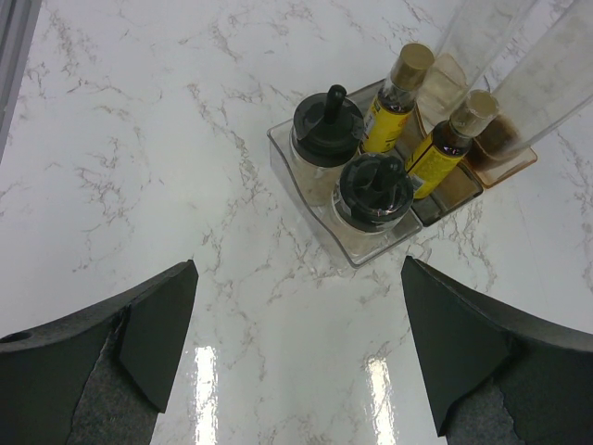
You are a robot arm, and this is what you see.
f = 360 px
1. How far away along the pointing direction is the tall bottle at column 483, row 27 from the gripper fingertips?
24.6 centimetres.
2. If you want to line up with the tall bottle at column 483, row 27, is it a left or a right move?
Right.
